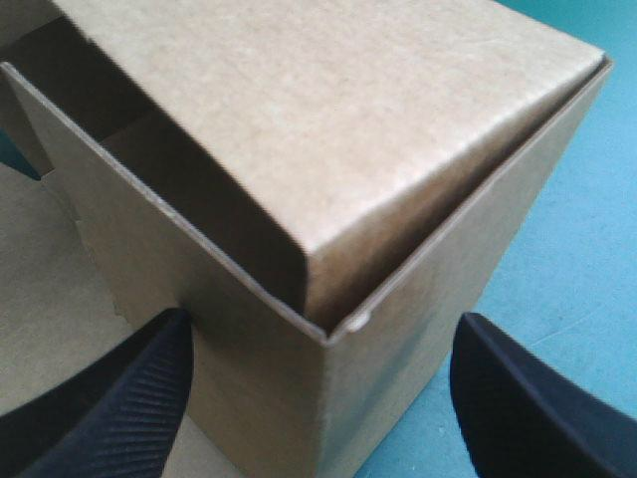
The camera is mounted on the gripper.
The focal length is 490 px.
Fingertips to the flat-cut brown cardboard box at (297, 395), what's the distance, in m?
0.022
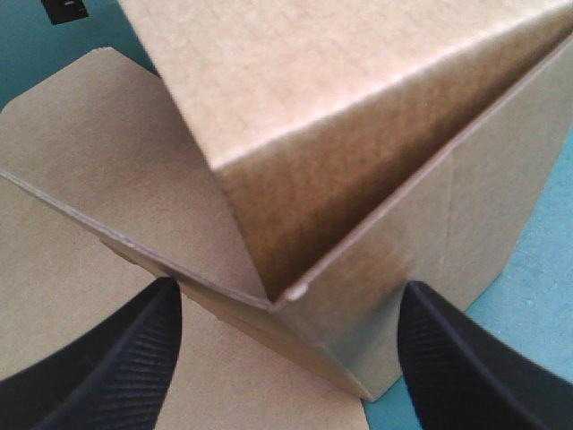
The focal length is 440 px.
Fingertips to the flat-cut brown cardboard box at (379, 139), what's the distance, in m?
0.057
